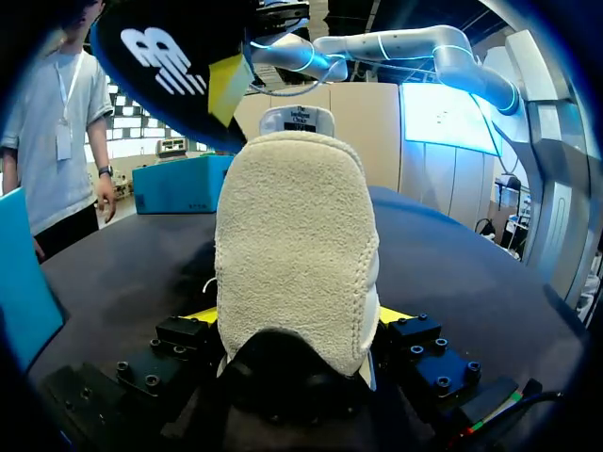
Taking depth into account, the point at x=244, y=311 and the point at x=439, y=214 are 60.6cm apart.
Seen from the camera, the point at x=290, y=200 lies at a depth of 6.1cm.
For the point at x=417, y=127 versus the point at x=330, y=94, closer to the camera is the point at x=417, y=127.
